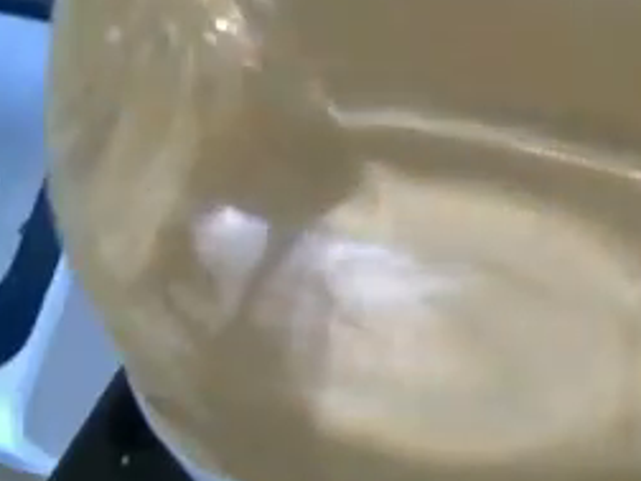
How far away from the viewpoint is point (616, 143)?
185mm

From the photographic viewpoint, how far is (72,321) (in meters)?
0.188

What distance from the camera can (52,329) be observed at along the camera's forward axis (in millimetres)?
184

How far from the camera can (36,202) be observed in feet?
0.629

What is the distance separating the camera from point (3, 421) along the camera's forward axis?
0.180m

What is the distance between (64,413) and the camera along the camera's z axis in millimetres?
192

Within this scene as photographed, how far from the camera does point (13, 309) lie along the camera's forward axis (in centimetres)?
18.5

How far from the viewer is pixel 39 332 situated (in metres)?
0.184
